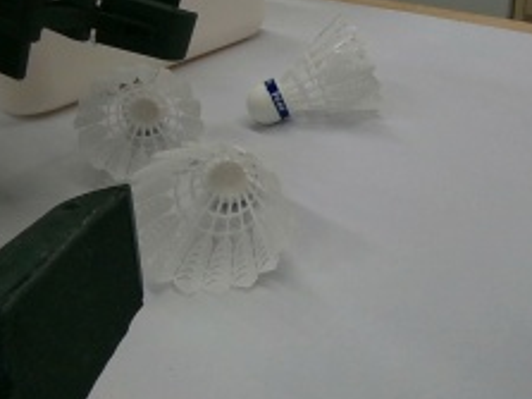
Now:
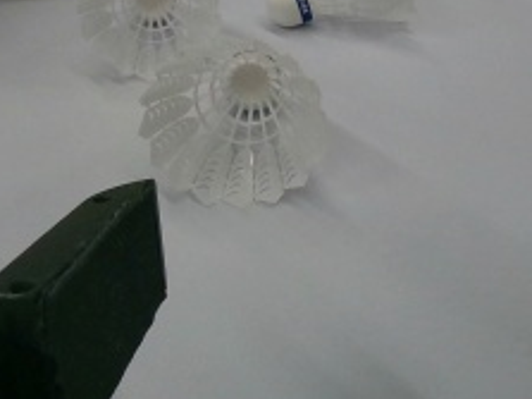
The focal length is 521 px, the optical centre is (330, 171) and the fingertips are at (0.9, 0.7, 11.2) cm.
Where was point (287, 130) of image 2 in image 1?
[260, 219]
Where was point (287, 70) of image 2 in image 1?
[258, 165]
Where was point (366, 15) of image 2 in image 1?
[338, 107]
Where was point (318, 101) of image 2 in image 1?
[281, 190]
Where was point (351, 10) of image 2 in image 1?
[325, 104]
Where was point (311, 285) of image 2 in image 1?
[282, 363]
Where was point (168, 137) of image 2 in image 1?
[150, 234]
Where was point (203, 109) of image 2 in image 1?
[185, 206]
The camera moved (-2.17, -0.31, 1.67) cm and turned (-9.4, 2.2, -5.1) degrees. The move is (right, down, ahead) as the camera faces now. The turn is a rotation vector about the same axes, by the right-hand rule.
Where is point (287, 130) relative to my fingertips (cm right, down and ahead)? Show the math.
Same point in image 1: (260, 219)
Lens distortion: small
Corrected for the turn = (260, 219) rotated by (9.4, -2.2, 5.1) degrees = (239, 126)
Shift in x = 239 - 287 = -48 px
Pixels from centre = 239 - 330 = -91 px
Depth = (focal length * move right - pixels from centre * move ahead) / shift = (521 * (-2.17) - (-91) * 1.67) / (-48) = (-1130.57 - (-151.97)) / (-48) = -978.6 / (-48) = 20.4 cm
Right of the camera = (x - centre x) * depth / focal length = (287 - 330) * 20.4 / 521 = -1.7 cm
Down from the camera = (y - centre y) * depth / focal length = (130 - 171) * 20.4 / 521 = -1.6 cm
Offset = (right, down, depth) - fingertips = (-1.7, -1.6, 20.4) - (0.9, 0.7, 11.2) = (-2.6, -2.3, 9.2) cm
Would closing now pinch that exact spot? no
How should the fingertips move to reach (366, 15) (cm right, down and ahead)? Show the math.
Same point in image 1: (338, 107)
Lens distortion: small
Corrected for the turn = (338, 107) rotated by (9.4, -2.2, 5.1) degrees = (328, 18)
Shift in x = 328 - 366 = -38 px
Pixels from centre = 328 - 330 = -2 px
Depth = (focal length * move right - pixels from centre * move ahead) / shift = (521 * (-2.17) - (-2) * 1.67) / (-38) = (-1130.57 - (-3.34)) / (-38) = -1127.23 / (-38) = 29.7 cm
Right of the camera = (x - centre x) * depth / focal length = (366 - 330) * 29.7 / 521 = 2.1 cm
Down from the camera = (y - centre y) * depth / focal length = (15 - 171) * 29.7 / 521 = -8.9 cm
Offset = (right, down, depth) - fingertips = (2.1, -8.9, 29.7) - (0.9, 0.7, 11.2) = (1.2, -9.6, 18.5) cm
Would closing now pinch that exact spot? no
